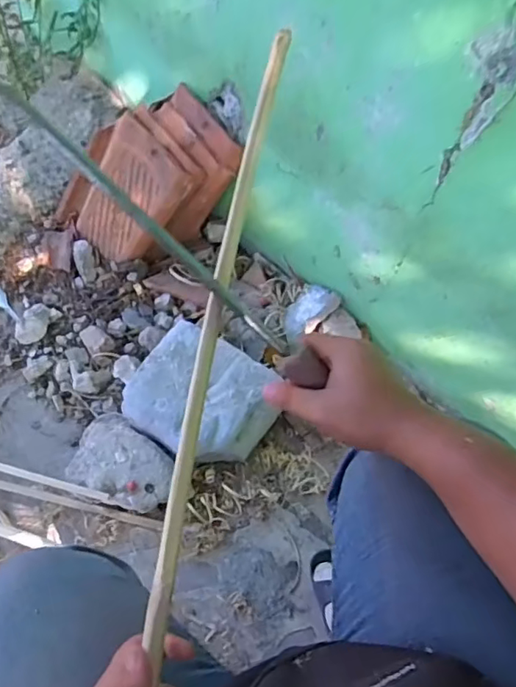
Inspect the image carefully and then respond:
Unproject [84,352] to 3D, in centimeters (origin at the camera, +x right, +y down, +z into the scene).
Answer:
(-31.7, 2.0, 97.8)

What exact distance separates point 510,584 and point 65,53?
121.3cm

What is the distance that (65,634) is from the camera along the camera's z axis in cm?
38.8

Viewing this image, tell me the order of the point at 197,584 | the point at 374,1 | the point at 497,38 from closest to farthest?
the point at 497,38 < the point at 374,1 < the point at 197,584

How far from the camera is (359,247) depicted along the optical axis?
907 mm

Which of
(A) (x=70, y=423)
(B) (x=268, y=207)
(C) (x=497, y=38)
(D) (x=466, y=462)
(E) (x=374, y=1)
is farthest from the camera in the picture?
(B) (x=268, y=207)

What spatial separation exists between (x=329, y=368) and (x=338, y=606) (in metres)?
0.214

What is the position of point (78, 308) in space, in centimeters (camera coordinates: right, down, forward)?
(-34.3, -6.2, 103.1)

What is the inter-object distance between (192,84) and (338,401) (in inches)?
29.63

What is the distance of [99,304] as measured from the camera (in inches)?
40.61

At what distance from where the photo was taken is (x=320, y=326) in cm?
100.5

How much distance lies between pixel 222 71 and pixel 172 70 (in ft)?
0.434

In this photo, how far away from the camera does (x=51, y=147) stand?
1148 millimetres

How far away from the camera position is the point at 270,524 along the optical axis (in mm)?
853

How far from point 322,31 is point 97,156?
48.2 cm

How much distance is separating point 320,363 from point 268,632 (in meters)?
0.499

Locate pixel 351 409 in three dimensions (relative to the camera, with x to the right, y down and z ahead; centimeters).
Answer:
(6.9, 5.3, 43.0)

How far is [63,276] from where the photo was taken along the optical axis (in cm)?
107.3

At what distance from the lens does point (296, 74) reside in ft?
2.733

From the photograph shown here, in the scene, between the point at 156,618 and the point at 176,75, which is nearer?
the point at 156,618

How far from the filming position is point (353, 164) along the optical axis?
83.7 cm

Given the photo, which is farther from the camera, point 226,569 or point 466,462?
point 226,569

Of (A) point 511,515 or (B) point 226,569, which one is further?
(B) point 226,569
